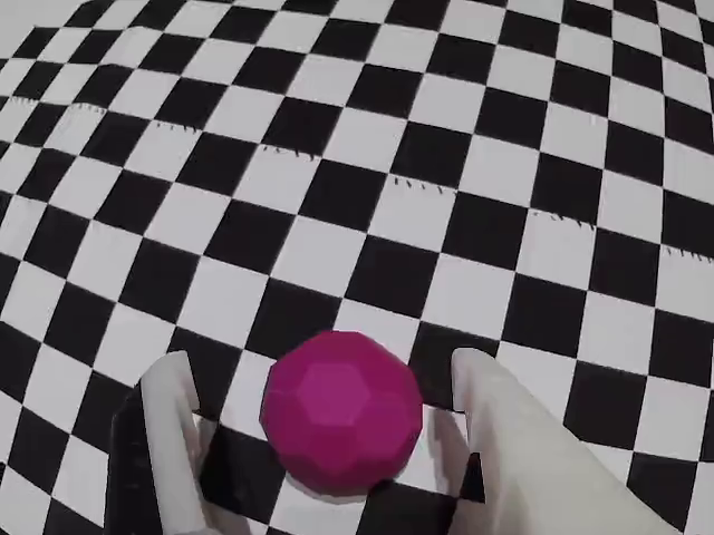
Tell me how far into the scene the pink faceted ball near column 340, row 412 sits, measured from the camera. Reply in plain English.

The range from the camera to the pink faceted ball near column 340, row 412 is 11.0 centimetres.

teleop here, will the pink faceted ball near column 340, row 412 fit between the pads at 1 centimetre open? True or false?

false

